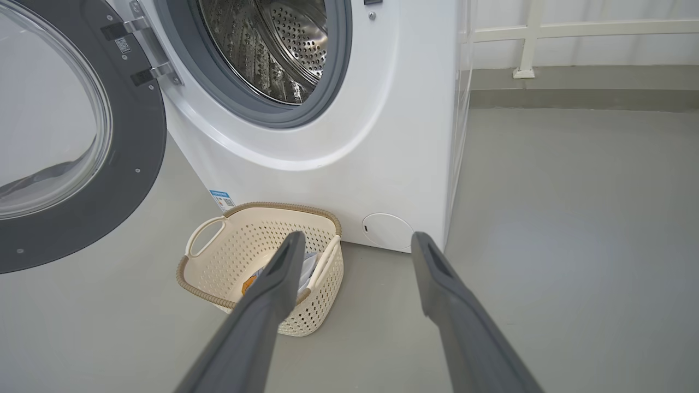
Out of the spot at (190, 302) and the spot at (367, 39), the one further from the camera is the spot at (190, 302).
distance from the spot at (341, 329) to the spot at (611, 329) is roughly 414 millimeters
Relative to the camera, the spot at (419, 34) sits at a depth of 283 millimeters.
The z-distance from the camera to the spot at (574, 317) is 405 millimeters.
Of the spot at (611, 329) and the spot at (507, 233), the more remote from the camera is the spot at (507, 233).
